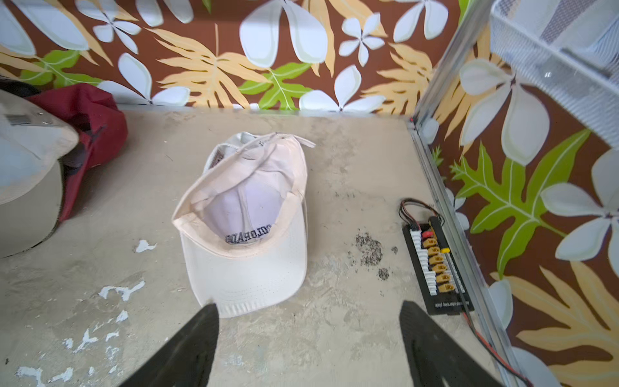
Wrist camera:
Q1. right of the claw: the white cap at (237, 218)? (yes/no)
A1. No.

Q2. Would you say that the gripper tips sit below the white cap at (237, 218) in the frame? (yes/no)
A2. Yes.

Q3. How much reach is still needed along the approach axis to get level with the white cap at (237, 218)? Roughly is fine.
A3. 10 in from the fingertips.

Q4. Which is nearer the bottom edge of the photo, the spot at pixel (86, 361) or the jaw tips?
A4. The spot at pixel (86, 361) is nearer the bottom of the photo than the jaw tips.

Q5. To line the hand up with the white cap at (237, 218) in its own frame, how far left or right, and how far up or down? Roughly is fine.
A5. Move the gripper 5 in to the left and 5 in down.

